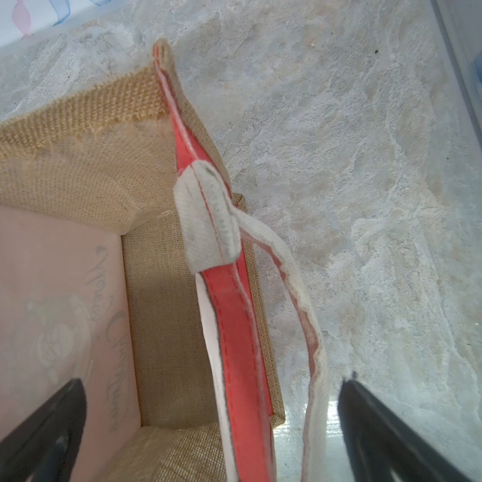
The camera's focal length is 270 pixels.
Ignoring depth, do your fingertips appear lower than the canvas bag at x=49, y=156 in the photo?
Yes.
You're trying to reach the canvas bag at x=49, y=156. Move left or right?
Left.
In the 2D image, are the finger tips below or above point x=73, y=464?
Above.
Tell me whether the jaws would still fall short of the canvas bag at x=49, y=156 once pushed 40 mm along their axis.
Yes.
